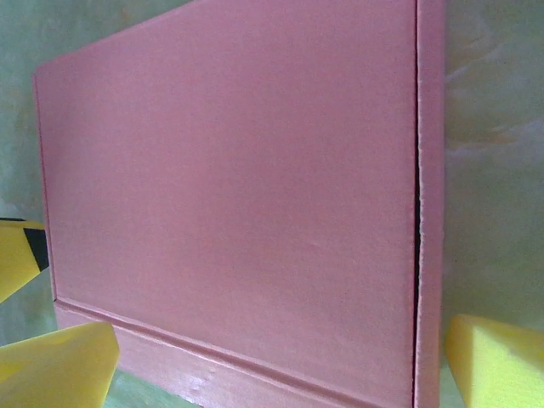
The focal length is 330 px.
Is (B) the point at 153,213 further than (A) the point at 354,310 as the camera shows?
Yes

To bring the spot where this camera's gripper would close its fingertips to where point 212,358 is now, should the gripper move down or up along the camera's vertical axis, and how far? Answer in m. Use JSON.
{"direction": "down", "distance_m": 0.021}

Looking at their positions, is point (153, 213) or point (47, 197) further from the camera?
point (47, 197)

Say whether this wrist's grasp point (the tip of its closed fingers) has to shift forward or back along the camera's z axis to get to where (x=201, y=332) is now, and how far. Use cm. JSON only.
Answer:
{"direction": "forward", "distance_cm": 3.3}

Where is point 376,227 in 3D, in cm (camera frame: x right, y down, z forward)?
(2.7, 0.6, 8.8)

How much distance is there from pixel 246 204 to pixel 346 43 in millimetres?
56

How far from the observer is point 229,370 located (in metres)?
0.120

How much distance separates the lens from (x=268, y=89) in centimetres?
10.2

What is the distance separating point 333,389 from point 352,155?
0.070 meters

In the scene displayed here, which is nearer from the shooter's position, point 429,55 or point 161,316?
point 429,55

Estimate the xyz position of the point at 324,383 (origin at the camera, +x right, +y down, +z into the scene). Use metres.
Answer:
(0.015, 0.055, 0.100)

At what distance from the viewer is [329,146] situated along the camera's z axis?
93 mm

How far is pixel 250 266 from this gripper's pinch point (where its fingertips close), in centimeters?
2.6

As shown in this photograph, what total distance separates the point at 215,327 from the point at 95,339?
4.6 centimetres

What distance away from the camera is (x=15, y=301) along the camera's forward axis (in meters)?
0.287

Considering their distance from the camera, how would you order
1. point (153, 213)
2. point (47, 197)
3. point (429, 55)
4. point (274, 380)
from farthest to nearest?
point (47, 197) > point (153, 213) > point (274, 380) > point (429, 55)

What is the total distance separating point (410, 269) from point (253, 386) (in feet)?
0.229

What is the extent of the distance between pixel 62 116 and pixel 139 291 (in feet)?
0.321

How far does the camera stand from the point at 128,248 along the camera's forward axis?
0.146m

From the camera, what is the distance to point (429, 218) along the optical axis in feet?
0.272

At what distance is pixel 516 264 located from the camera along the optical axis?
9.7 centimetres

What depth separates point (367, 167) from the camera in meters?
0.088

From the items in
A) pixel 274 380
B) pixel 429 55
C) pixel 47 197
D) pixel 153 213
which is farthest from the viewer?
pixel 47 197

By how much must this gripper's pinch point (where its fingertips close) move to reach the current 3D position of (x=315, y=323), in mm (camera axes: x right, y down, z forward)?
(11, -1, 7)

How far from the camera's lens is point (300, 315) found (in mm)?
102

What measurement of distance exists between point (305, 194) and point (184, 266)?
60mm

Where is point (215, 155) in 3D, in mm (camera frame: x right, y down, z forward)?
(-20, -17, 115)
